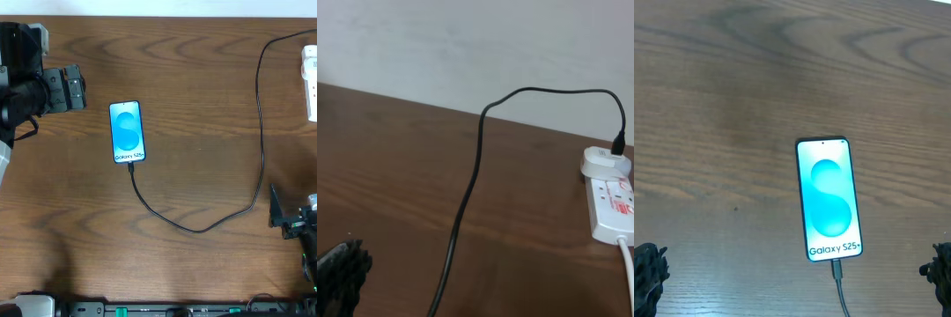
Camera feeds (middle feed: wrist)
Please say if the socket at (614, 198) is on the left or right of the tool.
Right, judging by the image.

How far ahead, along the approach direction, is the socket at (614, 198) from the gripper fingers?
25.2 cm.

